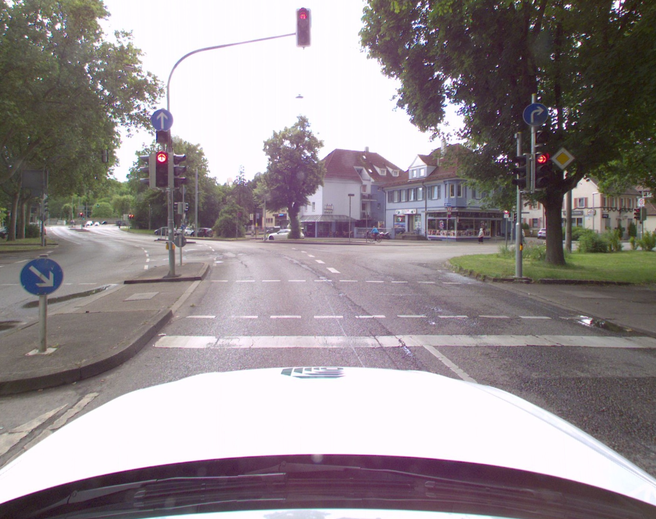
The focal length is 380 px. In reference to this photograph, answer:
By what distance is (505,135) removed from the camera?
14142 mm

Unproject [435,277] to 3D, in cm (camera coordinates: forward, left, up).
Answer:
(1183, -320, -48)

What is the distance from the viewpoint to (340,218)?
5764 centimetres

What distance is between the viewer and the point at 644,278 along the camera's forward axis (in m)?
12.1

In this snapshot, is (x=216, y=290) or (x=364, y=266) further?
(x=364, y=266)

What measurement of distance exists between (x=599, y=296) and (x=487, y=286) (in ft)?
7.53

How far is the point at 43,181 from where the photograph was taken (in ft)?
81.6

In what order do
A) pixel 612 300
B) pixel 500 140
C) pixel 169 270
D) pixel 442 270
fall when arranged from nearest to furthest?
pixel 612 300
pixel 169 270
pixel 442 270
pixel 500 140

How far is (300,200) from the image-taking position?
127 feet

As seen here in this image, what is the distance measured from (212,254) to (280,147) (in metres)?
18.5

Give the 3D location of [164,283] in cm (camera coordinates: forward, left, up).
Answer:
(991, 432, -60)

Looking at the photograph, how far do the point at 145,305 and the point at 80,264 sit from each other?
10799 millimetres

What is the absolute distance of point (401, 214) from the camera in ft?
171

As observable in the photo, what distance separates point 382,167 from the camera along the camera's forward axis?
61.3 meters

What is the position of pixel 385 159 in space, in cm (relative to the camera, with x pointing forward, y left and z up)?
(6603, -990, 1738)

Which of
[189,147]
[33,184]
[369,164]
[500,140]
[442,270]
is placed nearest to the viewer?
[442,270]

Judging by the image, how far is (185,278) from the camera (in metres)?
10.2

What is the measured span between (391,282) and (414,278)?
1413mm

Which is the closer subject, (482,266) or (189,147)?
(482,266)

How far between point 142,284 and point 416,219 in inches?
1703

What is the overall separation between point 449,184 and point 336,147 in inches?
959

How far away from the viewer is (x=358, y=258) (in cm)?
1786

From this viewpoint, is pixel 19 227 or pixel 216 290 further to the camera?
pixel 19 227
